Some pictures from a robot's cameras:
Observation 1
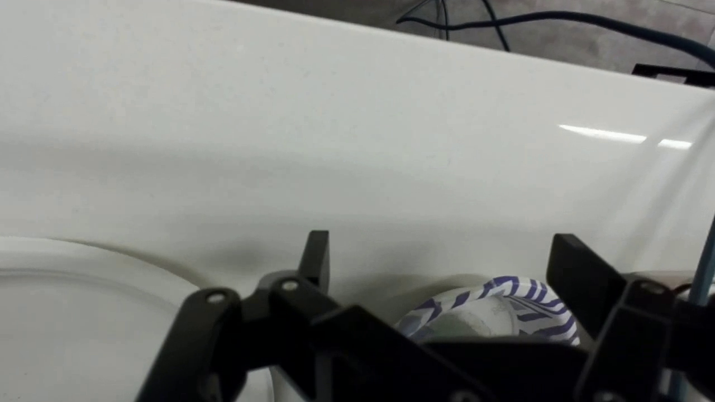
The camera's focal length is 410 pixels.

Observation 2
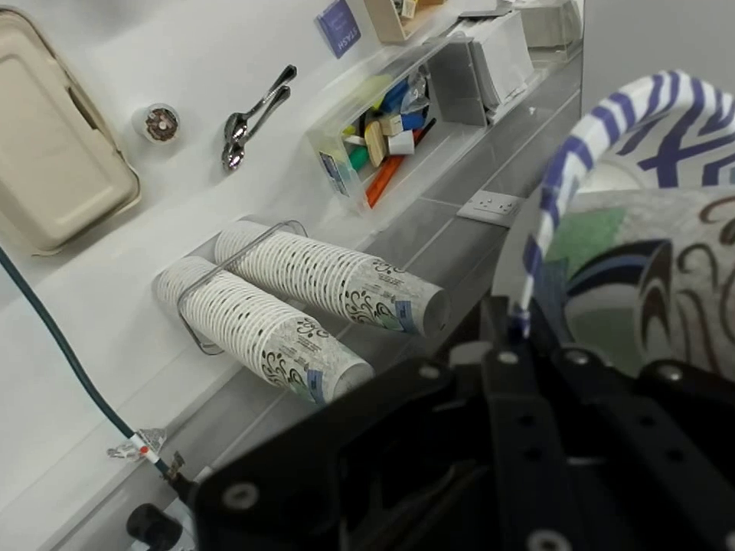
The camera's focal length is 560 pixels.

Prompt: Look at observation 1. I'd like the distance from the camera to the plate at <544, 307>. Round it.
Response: ~24 cm

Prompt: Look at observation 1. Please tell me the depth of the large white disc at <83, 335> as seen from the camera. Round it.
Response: ~21 cm

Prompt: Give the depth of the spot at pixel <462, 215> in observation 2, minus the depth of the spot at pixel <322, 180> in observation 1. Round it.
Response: 71 cm

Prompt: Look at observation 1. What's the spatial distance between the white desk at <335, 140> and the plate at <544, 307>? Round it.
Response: ~15 cm

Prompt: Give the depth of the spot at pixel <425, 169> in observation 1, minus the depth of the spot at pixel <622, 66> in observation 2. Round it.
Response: -6 cm

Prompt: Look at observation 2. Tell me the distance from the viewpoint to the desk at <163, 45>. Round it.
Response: ~74 cm

